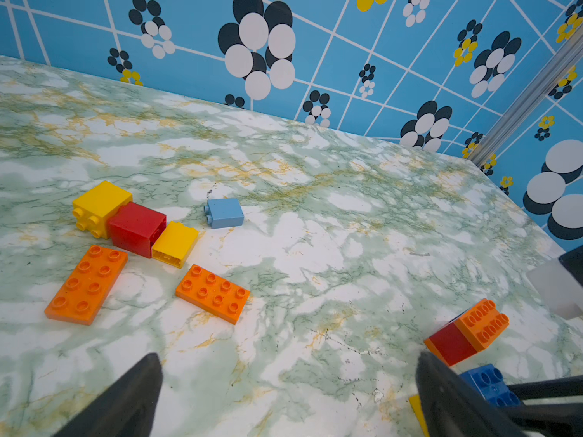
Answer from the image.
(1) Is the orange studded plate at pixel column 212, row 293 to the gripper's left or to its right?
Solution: left
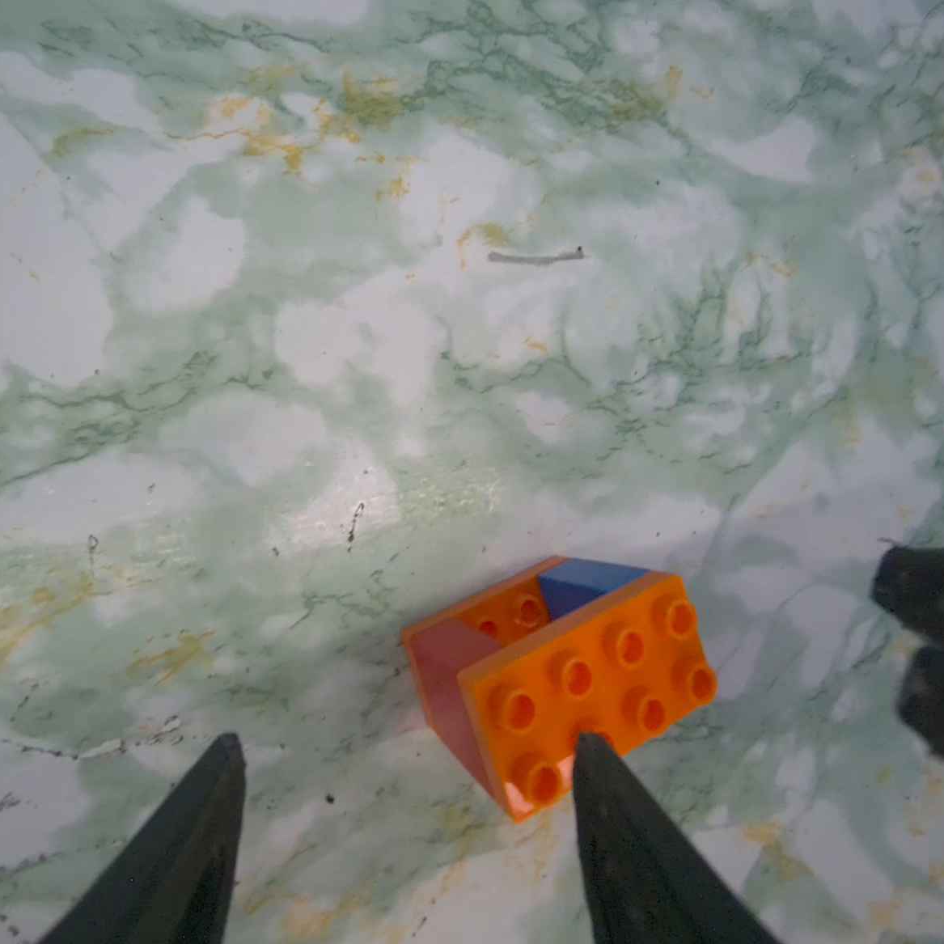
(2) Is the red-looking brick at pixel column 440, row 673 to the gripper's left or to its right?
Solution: right
